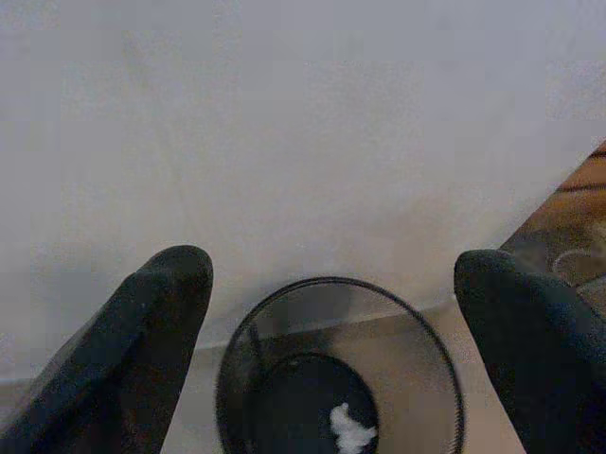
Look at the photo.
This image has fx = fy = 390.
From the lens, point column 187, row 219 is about 13in away.
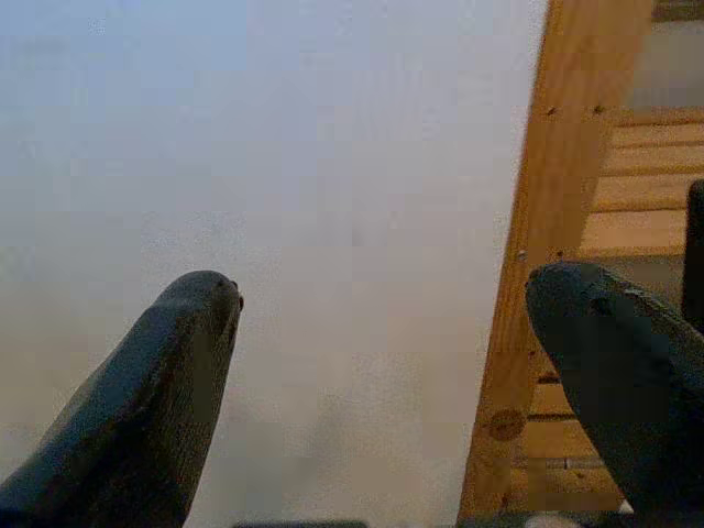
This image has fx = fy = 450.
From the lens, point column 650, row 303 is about 3in away.
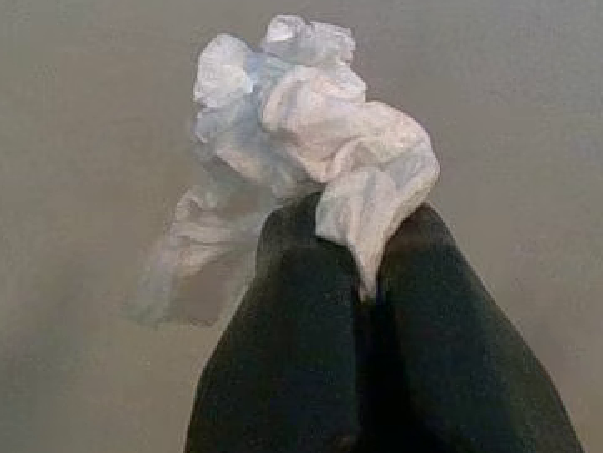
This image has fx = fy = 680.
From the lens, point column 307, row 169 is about 4in away.
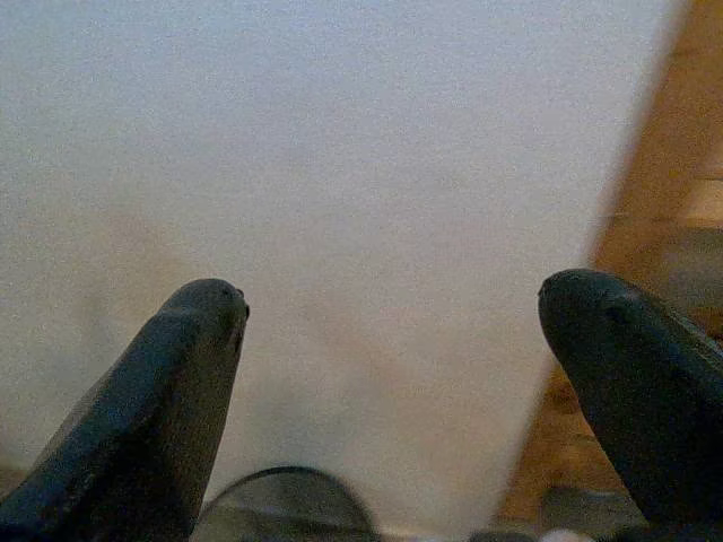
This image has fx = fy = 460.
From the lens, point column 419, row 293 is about 14in away.
